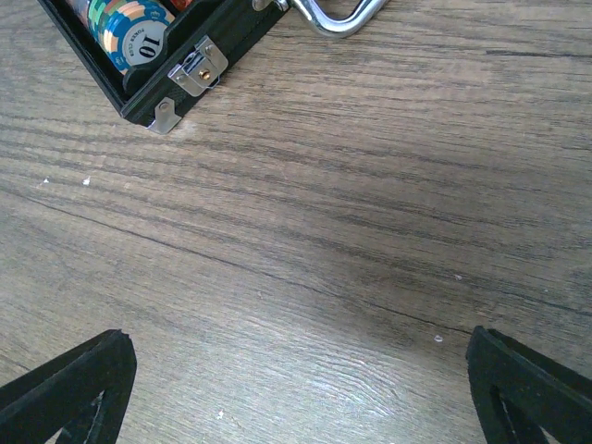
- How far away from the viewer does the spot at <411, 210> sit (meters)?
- about 0.162 m
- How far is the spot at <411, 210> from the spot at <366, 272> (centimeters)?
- about 3.4 cm
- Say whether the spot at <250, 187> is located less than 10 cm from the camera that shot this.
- no
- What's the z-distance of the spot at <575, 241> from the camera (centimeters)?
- about 14.2 cm
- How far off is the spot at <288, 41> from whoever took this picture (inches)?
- about 7.5 in
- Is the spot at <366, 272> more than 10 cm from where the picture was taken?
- yes
